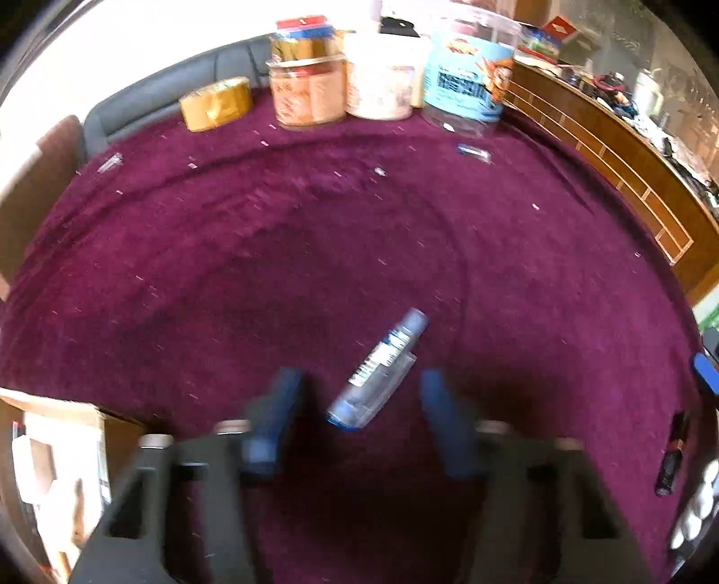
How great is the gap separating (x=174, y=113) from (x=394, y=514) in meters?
0.63

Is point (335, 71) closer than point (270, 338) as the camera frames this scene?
No

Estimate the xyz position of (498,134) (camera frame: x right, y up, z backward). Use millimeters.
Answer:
(162, 200, -252)

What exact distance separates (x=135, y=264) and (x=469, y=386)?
0.22 metres

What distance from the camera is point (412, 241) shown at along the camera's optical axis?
15.6 cm

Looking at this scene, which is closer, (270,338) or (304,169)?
(270,338)

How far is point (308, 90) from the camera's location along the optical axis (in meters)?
0.21

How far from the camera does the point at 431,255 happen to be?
151mm

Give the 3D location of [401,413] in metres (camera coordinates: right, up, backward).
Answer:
(0.017, -0.045, -0.107)

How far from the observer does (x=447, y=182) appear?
0.625ft

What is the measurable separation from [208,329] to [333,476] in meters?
0.09

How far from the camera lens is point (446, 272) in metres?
0.14

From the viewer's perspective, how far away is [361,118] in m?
0.25

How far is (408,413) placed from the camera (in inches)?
4.23

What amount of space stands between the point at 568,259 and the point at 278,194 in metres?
0.21

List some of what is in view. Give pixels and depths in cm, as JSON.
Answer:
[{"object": "white tub", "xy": [382, 77], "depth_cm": 21.9}, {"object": "purple cloth", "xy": [315, 252], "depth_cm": 15.0}]

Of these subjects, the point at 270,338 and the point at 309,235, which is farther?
the point at 309,235

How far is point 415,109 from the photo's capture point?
0.903ft
